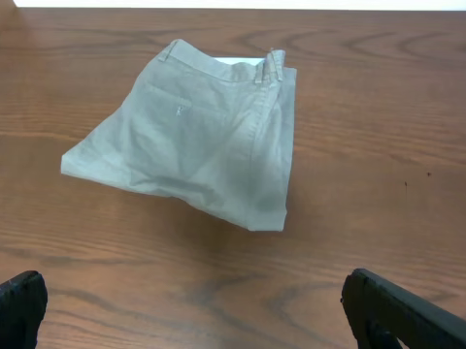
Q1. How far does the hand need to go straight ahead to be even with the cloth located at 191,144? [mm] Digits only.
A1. 357

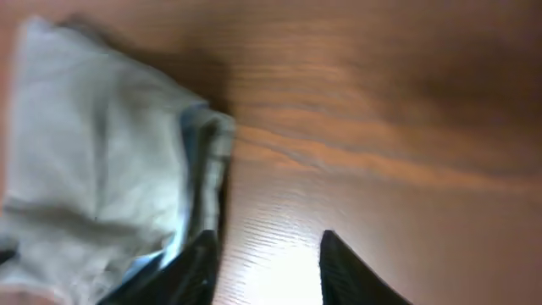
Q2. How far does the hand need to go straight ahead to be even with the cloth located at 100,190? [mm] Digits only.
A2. 160

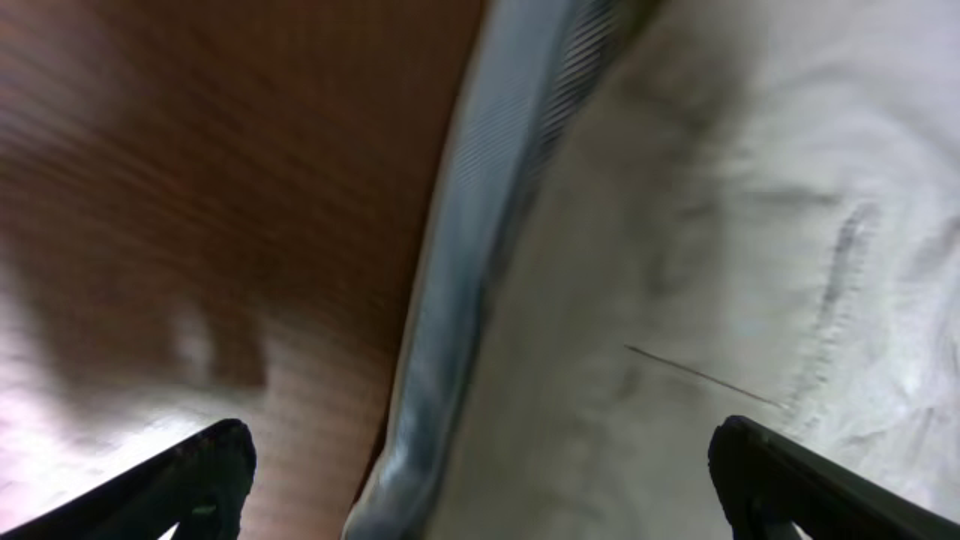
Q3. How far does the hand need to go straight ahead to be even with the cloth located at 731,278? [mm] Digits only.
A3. 81

